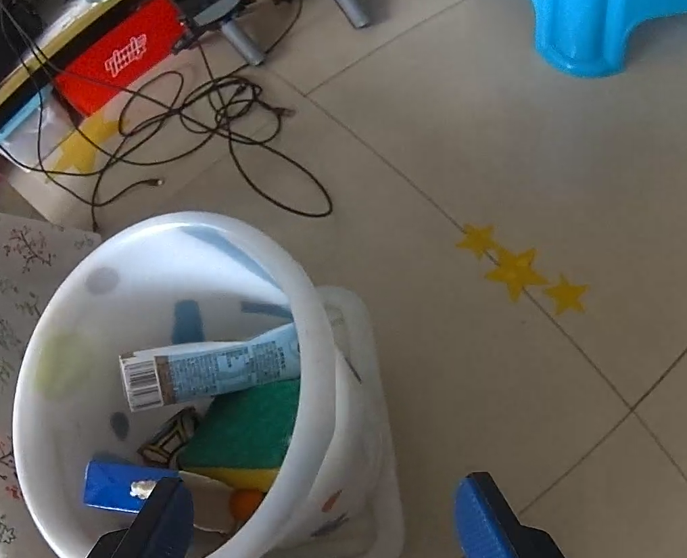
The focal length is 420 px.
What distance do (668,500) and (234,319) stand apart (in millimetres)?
442

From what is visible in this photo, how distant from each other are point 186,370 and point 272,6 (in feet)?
2.652

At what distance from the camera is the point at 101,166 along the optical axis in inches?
27.98

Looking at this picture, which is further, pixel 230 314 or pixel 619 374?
pixel 619 374

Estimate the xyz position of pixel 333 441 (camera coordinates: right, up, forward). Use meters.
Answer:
(-0.004, -0.068, 0.187)

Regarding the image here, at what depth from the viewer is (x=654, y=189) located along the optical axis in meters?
0.490

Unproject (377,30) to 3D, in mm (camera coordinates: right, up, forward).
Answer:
(60, 419, 702)

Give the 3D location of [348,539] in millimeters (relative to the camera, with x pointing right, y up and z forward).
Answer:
(5, -192, 307)

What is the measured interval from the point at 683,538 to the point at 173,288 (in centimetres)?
51.4

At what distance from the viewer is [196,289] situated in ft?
0.951

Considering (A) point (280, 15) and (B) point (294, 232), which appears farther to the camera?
(A) point (280, 15)

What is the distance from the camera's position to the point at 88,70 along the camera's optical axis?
707 mm

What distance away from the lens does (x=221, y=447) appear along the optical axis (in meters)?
0.240

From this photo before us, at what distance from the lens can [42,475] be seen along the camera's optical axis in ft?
0.681

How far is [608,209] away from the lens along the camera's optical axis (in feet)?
1.604

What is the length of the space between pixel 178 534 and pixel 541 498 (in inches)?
15.55

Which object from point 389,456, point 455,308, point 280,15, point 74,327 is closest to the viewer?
point 74,327

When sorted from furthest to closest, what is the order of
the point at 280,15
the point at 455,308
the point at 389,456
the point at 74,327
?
the point at 280,15 → the point at 455,308 → the point at 389,456 → the point at 74,327

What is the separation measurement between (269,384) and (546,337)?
0.999 feet

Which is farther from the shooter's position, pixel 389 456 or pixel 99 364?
pixel 389 456

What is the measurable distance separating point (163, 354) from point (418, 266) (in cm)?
31.5

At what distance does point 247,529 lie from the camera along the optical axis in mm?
174

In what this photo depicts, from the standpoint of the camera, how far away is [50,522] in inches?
7.40
